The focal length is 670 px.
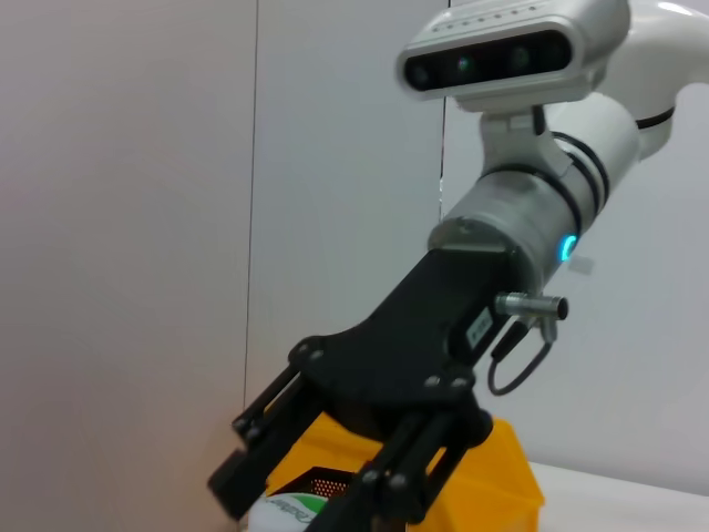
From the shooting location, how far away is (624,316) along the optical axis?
0.871 m

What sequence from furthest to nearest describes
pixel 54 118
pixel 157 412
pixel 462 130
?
pixel 462 130 > pixel 157 412 > pixel 54 118

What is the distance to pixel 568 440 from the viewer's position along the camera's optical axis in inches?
35.55

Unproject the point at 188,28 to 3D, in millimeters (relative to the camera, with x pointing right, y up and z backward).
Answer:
(-134, 204, -576)

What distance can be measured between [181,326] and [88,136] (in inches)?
6.81

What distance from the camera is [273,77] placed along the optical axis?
0.672 metres

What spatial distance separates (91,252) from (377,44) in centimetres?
48.5

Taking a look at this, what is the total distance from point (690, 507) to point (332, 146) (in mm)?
561

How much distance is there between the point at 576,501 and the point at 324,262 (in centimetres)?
38.6

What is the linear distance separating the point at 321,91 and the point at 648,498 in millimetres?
587

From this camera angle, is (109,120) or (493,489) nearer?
(109,120)

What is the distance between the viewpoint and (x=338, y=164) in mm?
773

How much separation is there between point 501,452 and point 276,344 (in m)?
0.241

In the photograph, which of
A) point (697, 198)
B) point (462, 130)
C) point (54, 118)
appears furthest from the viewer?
point (462, 130)

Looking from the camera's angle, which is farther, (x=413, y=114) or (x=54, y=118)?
(x=413, y=114)

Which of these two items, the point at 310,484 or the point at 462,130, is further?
the point at 462,130

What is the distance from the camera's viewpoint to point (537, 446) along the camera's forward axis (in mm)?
923

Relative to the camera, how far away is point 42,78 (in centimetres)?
46.1

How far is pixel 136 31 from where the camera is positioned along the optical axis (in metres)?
0.528

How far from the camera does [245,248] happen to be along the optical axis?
2.107 feet

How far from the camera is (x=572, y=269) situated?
90.2cm

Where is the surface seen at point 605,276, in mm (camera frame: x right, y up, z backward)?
(335, -10, -882)

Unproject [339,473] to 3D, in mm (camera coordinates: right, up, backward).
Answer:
(-5, -146, -482)
